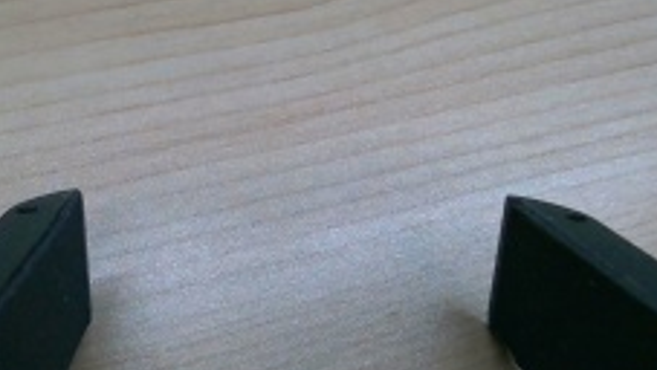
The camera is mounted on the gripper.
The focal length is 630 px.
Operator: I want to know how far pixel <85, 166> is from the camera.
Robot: Approximately 11.9 cm.
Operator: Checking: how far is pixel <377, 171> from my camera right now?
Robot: Approximately 12.8 cm.
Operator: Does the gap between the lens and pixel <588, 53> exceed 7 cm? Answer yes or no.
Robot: Yes.
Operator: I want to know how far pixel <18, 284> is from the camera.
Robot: Approximately 6.7 cm.
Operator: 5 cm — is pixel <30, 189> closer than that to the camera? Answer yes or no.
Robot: No.
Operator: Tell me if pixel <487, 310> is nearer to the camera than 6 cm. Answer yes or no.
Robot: No.
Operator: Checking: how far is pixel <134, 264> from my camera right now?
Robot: Approximately 11.0 cm.
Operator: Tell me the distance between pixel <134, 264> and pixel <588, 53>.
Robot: Approximately 11.1 cm.
